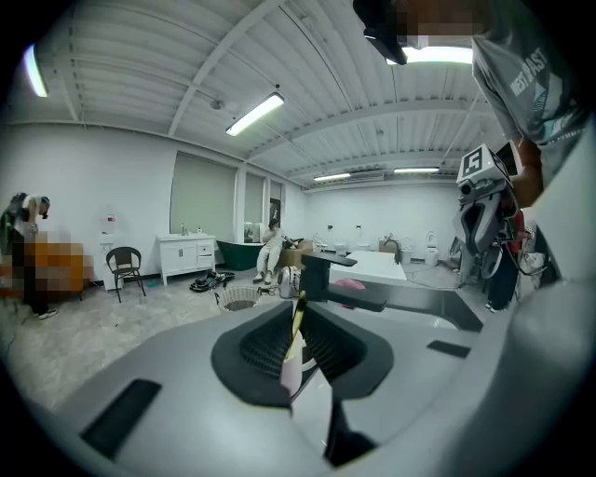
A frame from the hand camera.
farthest of the spot at <319, 204> and the spot at <366, 286>	the spot at <319, 204>
the spot at <322, 293>/the spot at <293, 252> farther from lens	the spot at <293, 252>
d(the spot at <228, 164>, the spot at <322, 293>)	3.8 metres
direct distance the spot at <293, 252>–the spot at <252, 128>	2.7 metres
the spot at <228, 164> observed depth	3.1 metres
the spot at <205, 250> depth estimate	2.3 metres
the spot at <252, 128> camera range	2.2 metres
point-to-point distance the spot at <319, 204>–the spot at <366, 286>	5.3 metres
